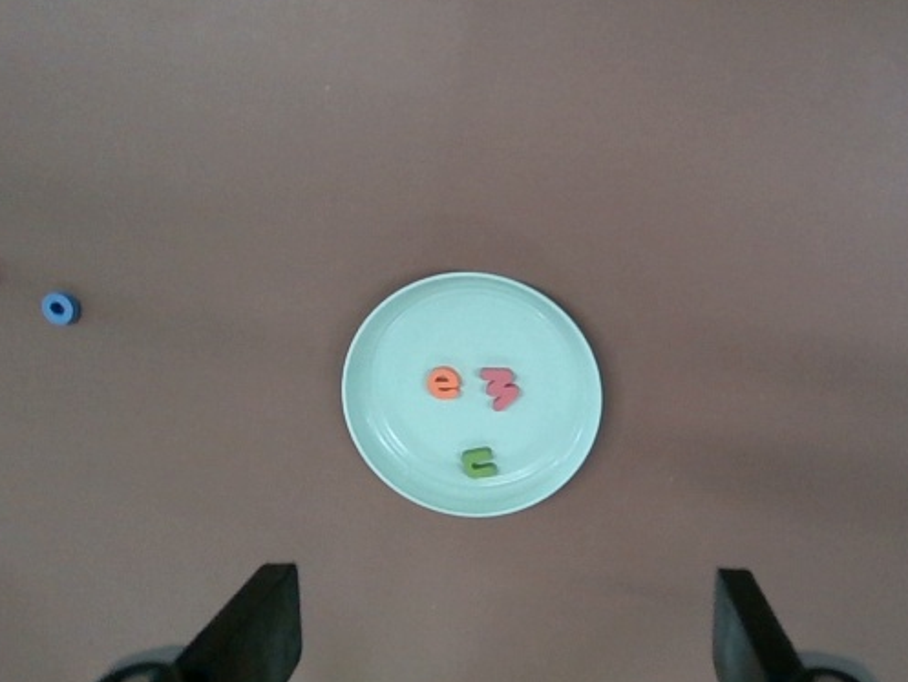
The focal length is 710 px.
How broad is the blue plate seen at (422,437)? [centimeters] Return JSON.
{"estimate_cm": 19.9}

